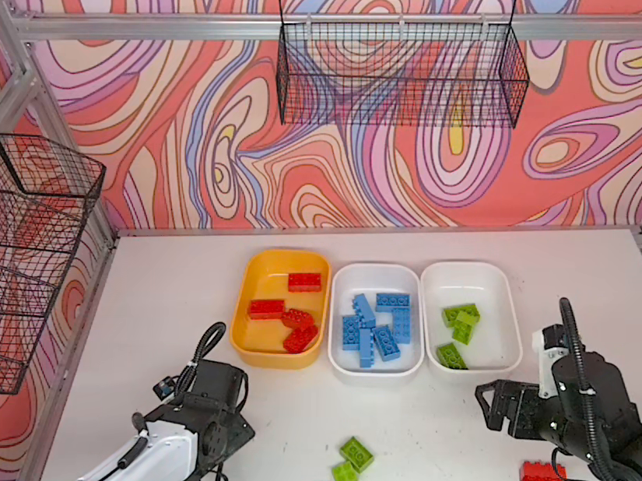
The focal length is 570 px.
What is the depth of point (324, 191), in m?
1.219
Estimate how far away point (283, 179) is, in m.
1.189
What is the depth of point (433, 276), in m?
1.096
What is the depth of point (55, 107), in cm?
103.3
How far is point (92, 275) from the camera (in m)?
1.223
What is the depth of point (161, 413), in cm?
65.4
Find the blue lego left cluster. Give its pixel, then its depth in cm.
(350, 327), 105.0 cm
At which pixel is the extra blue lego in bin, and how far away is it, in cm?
(403, 318), 107.8 cm
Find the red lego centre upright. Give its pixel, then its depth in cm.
(295, 282), 111.9 cm
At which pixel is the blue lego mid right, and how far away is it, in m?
(384, 302), 1.088 m
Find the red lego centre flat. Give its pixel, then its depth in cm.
(302, 331), 103.5 cm
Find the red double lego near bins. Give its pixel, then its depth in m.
(259, 310), 1.082 m
